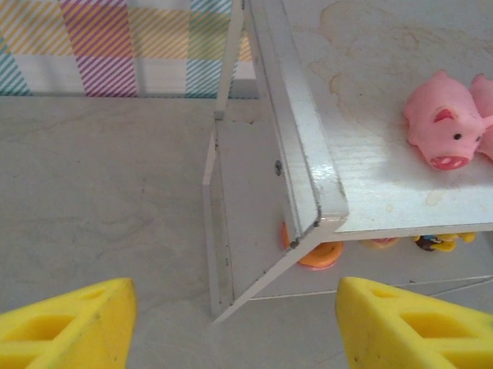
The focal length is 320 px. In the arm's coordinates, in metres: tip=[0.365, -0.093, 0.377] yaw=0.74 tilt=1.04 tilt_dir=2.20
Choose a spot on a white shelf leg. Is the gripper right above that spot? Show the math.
White shelf leg: at (233, 44)
Where the gripper would land: (179, 361)
Error right in the image ≈ 0.013 m
Error up in the image ≈ 0.218 m
Image right, in the arm's axes = (cos(yaw), sin(yaw)) = (cos(0.74), sin(0.74)) = (0.738, 0.674)
Image up, in the arm's axes = (-sin(yaw), cos(yaw)) = (-0.674, 0.738)
Move = error right × image right + error up × image up = 0.013 × (0.738, 0.674) + 0.218 × (-0.674, 0.738) = (-0.137, 0.170) m
New position = tip + move = (0.365, -0.093) + (-0.137, 0.170) = (0.228, 0.077) m
Length of the move = √((-0.137)² + 0.170²) = 0.218 m
Lined up (within 0.02 m)? 0.218 ≥ 0.02, so no
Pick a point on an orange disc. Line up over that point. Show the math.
Orange disc: at (322, 257)
Where the gripper would land: (179, 361)
Error right in the image ≈ 0.115 m
Error up in the image ≈ 0.074 m
Image right, in the arm's axes = (cos(yaw), sin(yaw)) = (cos(0.74), sin(0.74)) = (0.738, 0.674)
Image up, in the arm's axes = (-sin(yaw), cos(yaw)) = (-0.674, 0.738)
Move = error right × image right + error up × image up = 0.115 × (0.738, 0.674) + 0.074 × (-0.674, 0.738) = (0.035, 0.132) m
New position = tip + move = (0.365, -0.093) + (0.035, 0.132) = (0.400, 0.039) m
Length of the move = √(0.035² + 0.132²) = 0.137 m
Already lined up (within 0.02 m)? 0.137 ≥ 0.02, so no
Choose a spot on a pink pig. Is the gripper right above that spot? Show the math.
Pink pig: at (448, 127)
Where the gripper would land: (179, 361)
Error right in the image ≈ 0.099 m
Error up in the image ≈ 0.076 m
Image right, in the arm's axes = (cos(yaw), sin(yaw)) = (cos(0.74), sin(0.74)) = (0.738, 0.674)
Image up, in the arm's axes = (-sin(yaw), cos(yaw)) = (-0.674, 0.738)
Move = error right × image right + error up × image up = 0.099 × (0.738, 0.674) + 0.076 × (-0.674, 0.738) = (0.022, 0.123) m
New position = tip + move = (0.365, -0.093) + (0.022, 0.123) = (0.387, 0.030) m
Length of the move = √(0.022² + 0.123²) = 0.125 m
Lined up (within 0.02 m)? 0.125 ≥ 0.02, so no
